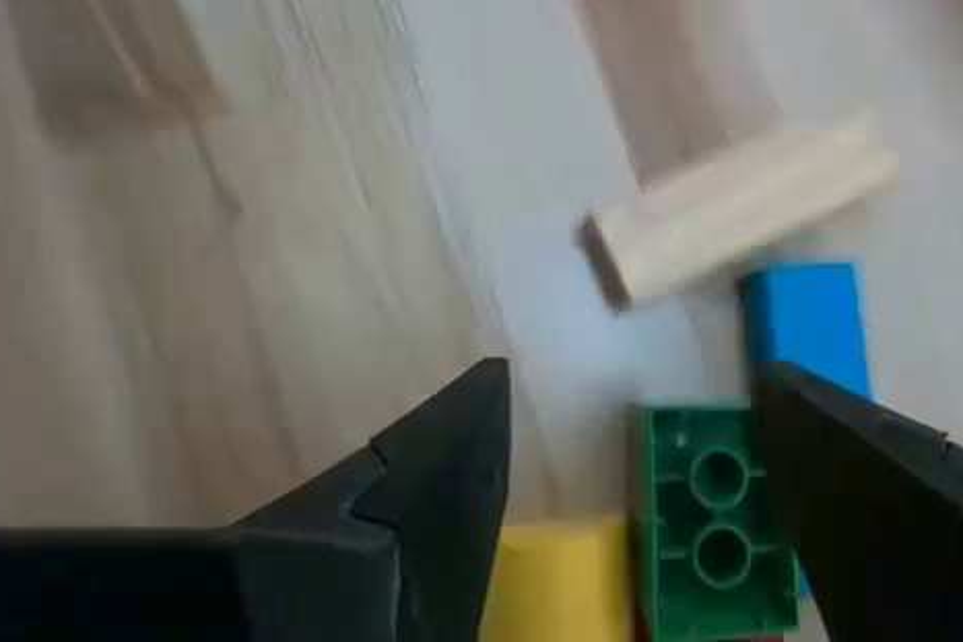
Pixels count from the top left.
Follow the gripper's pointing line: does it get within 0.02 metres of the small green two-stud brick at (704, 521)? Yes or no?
No

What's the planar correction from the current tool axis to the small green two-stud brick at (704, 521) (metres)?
Right by 0.016 metres and down by 0.041 metres

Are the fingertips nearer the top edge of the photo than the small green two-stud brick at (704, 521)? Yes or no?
Yes

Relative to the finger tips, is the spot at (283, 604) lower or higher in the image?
Lower

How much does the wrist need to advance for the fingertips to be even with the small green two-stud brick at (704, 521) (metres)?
0.016 metres

